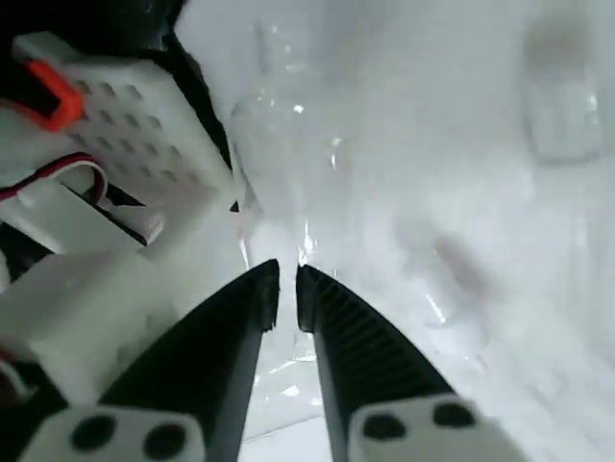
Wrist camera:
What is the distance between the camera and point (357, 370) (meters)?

~0.094 meters

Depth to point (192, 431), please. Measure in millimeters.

~72 millimeters

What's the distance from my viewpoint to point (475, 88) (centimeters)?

~13.7 centimeters

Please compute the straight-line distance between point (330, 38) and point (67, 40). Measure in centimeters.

~10.4 centimeters

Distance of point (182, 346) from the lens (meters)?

~0.099 meters

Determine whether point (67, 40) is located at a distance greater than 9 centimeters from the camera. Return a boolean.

true

